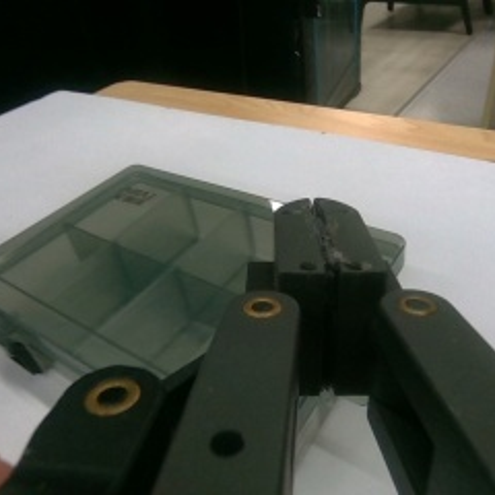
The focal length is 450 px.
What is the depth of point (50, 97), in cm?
57.9
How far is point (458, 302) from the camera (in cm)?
24.9
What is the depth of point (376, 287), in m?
0.081
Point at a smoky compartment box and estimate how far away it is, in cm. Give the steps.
Position in the image: (102, 291)
Endpoints: (11, 354), (267, 198)
Size in pixels = √((267 - 11)² + (354 - 198)²) = 300 px
Physical size ≈ 15.5 cm
Depth = focal length × physical size / size in pixels = 450 × 15.5 / 300 = 23.2 cm
